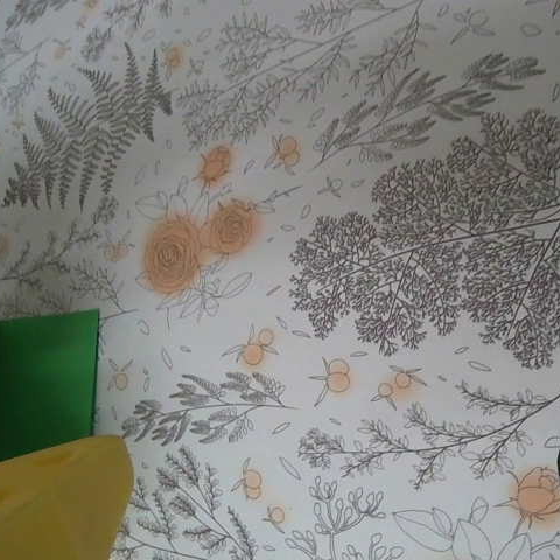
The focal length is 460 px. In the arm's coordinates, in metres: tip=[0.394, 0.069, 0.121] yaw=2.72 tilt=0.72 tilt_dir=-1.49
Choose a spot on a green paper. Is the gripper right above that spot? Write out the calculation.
Green paper: at (33, 366)
Going straight down, the gripper lands at: (446, 403)
Offset right in the picture ≈ -0.259 m
Offset up in the picture ≈ 0.018 m
Picture right, in the arm's axes = (cos(yaw), sin(yaw)) = (cos(2.72), sin(2.72)) = (-0.912, 0.409)
Picture up, in the arm's axes = (-sin(yaw), cos(yaw)) = (-0.409, -0.912)
Move = offset right × picture right + offset up × picture up = -0.259 × (-0.912, 0.409) + 0.018 × (-0.409, -0.912) = (0.229, -0.122) m
Goal = tip + move = (0.394, 0.069) + (0.229, -0.122) = (0.623, -0.053) m
Distance to move = √(0.229² + (-0.122)²) = 0.259 m
Lined up (within 0.02 m)? 0.259 ≥ 0.02, so no
